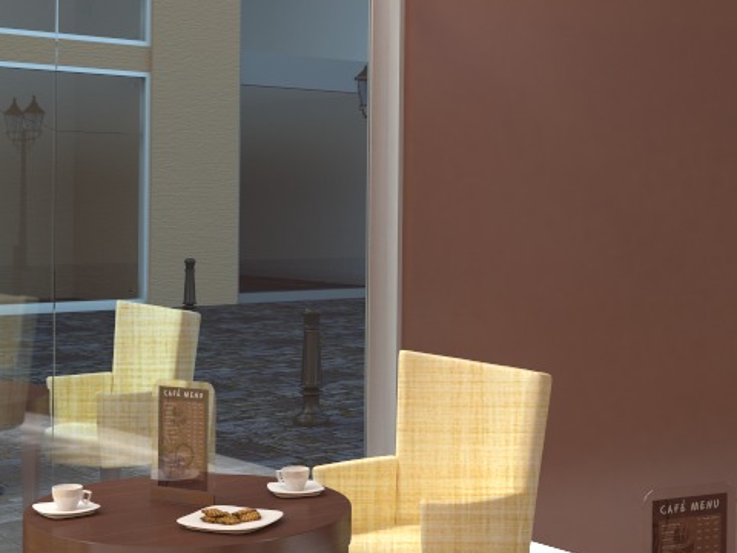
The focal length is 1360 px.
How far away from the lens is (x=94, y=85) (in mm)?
5439

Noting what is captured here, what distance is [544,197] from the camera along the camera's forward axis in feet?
18.3

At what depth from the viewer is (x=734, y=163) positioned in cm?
477

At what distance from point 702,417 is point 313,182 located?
210 cm

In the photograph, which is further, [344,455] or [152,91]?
[344,455]

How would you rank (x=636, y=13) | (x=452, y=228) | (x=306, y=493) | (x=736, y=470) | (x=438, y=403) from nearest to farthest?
(x=306, y=493) < (x=438, y=403) < (x=736, y=470) < (x=636, y=13) < (x=452, y=228)

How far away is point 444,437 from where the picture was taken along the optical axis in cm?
447

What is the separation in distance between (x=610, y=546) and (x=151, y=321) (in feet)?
6.73

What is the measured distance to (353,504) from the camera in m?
4.40

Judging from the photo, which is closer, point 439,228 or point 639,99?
point 639,99

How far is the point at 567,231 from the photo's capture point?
5.48 metres

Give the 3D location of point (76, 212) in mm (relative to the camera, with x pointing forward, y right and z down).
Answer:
(5425, -1149, -253)

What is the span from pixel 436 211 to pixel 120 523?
287 centimetres

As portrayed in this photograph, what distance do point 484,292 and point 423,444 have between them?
1.52 m

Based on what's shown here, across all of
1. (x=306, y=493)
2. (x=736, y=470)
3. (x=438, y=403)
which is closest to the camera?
(x=306, y=493)

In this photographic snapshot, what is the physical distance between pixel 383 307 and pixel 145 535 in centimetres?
304

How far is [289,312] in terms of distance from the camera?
6.07 metres

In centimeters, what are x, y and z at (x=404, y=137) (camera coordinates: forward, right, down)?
(629, 17, -65)

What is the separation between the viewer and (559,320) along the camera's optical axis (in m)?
5.53

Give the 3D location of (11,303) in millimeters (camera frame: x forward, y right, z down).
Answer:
(5285, -1357, 99)

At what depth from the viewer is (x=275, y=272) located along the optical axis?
19.7 ft

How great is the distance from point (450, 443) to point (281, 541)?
1.15m

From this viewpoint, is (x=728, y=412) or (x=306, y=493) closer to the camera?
(x=306, y=493)
